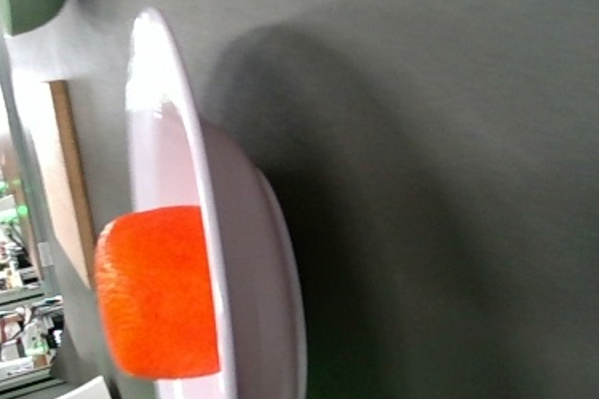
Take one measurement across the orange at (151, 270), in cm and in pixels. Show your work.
True span ~ 5.7 cm
Endpoints: (144, 211), (164, 378)
Apparent span = sqrt((164 - 144)**2 + (378 - 211)**2) = 168 px
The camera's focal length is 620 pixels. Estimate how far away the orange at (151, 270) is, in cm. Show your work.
Depth = focal length * true span / apparent span = 620 * 5.7 / 168 = 21.0 cm
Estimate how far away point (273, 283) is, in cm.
16.2
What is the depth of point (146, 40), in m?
0.21
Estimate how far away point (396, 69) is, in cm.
15.2
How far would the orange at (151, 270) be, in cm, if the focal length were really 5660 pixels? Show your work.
Depth = focal length * true span / apparent span = 5660 * 5.7 / 168 = 192.0 cm
